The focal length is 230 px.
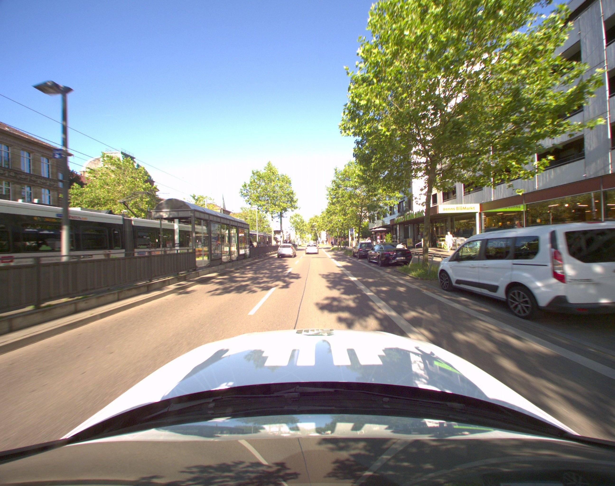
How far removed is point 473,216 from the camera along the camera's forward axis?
23315 mm

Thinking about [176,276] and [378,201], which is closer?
[176,276]

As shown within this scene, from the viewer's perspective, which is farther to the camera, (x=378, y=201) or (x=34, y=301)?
(x=378, y=201)

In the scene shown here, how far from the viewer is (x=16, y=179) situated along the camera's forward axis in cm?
2957

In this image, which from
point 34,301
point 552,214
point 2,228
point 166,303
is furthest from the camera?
point 552,214

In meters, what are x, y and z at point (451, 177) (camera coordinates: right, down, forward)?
(5.64, -2.58, 9.31)

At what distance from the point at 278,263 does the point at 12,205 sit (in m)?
12.9

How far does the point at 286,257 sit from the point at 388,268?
44.0ft

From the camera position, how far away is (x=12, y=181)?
29.4 metres

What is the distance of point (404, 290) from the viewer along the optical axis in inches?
291

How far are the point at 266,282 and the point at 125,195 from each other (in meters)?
35.8

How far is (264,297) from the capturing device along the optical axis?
6.62 metres

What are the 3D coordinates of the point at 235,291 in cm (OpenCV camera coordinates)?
(-245, 157, 736)

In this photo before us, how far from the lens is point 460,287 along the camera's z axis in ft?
21.5

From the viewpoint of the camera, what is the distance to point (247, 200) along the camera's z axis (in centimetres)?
3142

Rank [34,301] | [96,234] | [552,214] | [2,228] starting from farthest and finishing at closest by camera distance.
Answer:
[552,214] > [96,234] > [2,228] > [34,301]

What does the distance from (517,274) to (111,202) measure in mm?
46610

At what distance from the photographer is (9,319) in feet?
12.1

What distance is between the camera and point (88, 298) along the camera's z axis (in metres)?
4.98

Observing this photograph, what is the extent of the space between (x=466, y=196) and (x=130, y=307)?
28204 millimetres

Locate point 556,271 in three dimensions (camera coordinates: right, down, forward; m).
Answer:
(4.27, 0.52, 4.02)

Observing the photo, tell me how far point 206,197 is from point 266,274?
55.3 metres

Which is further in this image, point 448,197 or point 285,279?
point 448,197
